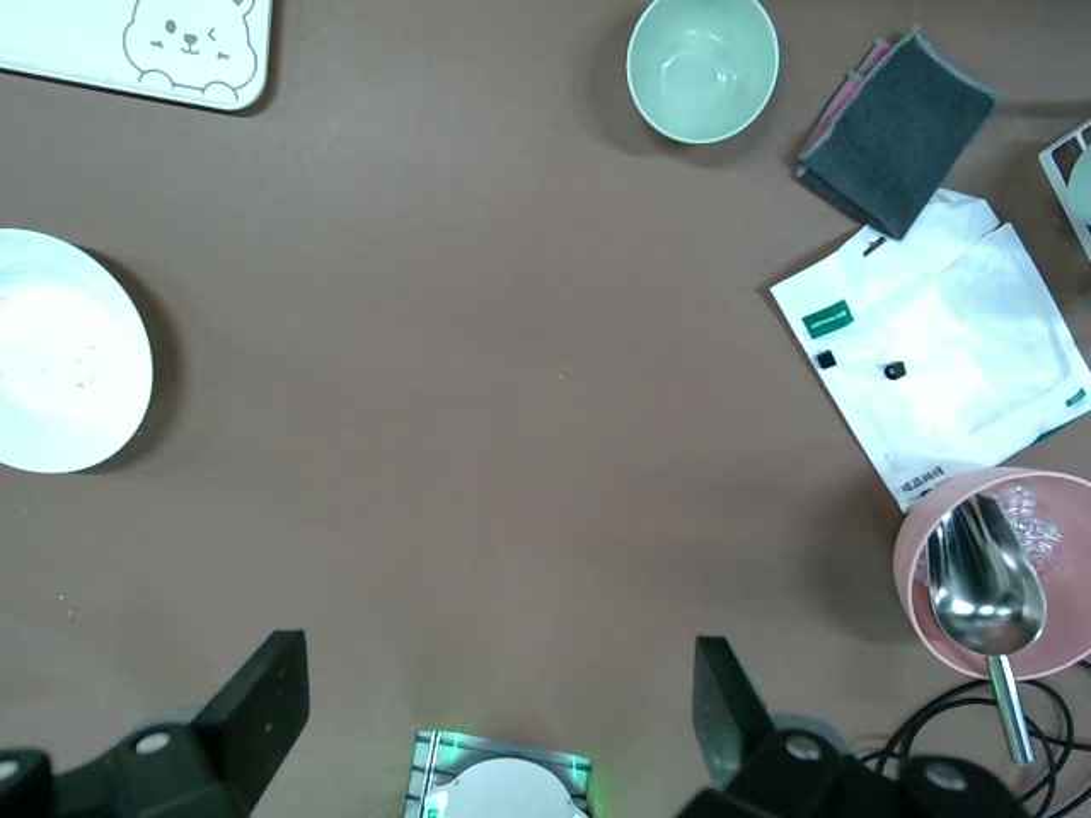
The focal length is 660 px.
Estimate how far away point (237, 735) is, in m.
0.115
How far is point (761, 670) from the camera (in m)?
0.694
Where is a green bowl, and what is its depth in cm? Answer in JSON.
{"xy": [703, 60], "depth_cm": 55.5}
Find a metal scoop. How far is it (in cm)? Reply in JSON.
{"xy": [982, 580], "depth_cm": 59.8}
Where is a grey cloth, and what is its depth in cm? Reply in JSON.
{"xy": [907, 111], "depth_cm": 55.8}
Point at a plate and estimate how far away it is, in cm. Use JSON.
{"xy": [74, 336], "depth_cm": 62.0}
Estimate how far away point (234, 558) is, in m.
0.676
